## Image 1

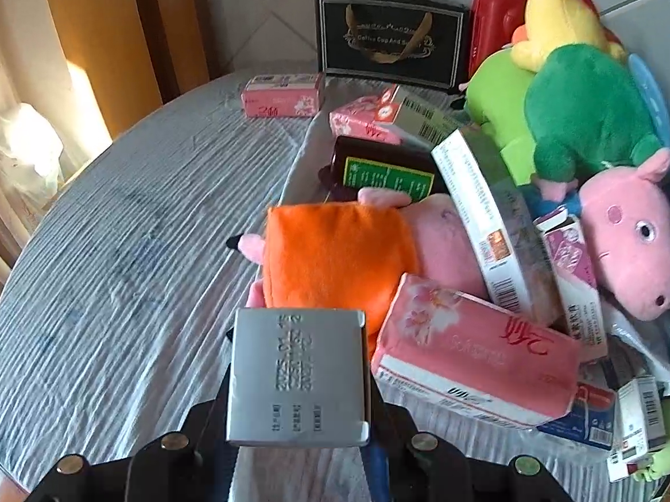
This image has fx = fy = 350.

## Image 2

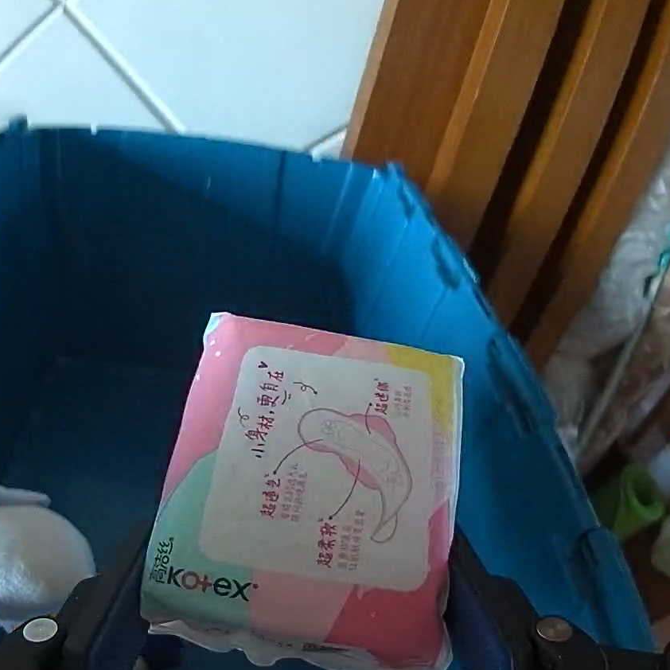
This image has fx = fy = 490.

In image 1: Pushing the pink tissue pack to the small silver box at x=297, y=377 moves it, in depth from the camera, closer
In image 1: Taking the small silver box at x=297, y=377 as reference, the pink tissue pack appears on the right side in the photo.
